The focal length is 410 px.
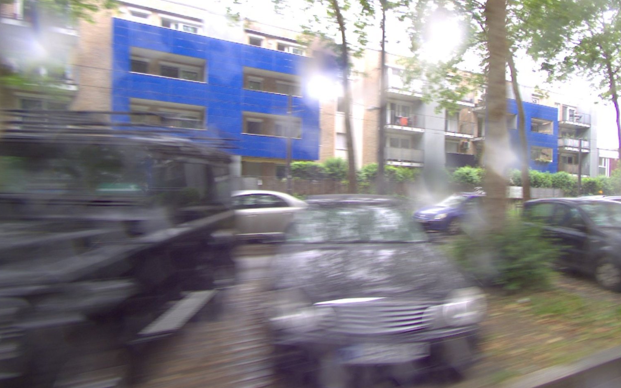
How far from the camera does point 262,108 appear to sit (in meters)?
27.8

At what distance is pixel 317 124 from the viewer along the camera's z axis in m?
28.7

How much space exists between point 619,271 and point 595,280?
467 millimetres

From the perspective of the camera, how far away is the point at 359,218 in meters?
6.19

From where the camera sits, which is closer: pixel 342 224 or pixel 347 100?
pixel 342 224

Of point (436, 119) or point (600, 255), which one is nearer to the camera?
point (600, 255)

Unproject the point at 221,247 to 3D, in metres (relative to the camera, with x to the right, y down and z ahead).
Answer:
(-1.10, 0.64, 5.07)

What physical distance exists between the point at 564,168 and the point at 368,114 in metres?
25.4

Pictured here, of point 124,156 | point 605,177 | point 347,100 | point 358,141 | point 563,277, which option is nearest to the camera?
point 124,156

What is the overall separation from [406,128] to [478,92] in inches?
1149

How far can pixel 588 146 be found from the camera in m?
44.9

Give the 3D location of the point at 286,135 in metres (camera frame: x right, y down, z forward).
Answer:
(-1.30, -3.07, 22.43)

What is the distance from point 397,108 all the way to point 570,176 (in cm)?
1854

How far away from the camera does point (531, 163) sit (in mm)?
40046

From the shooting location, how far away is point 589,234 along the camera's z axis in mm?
6820

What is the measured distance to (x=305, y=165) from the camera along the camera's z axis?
81.5 feet

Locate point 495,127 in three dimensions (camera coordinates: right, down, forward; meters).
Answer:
(2.76, -0.96, 5.92)

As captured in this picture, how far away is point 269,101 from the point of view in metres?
26.9

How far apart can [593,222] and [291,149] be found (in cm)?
2211

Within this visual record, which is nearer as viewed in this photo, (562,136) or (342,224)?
(342,224)

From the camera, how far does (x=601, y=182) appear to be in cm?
4015

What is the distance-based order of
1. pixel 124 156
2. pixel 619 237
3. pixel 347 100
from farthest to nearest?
1. pixel 347 100
2. pixel 619 237
3. pixel 124 156

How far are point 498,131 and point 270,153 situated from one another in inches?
873
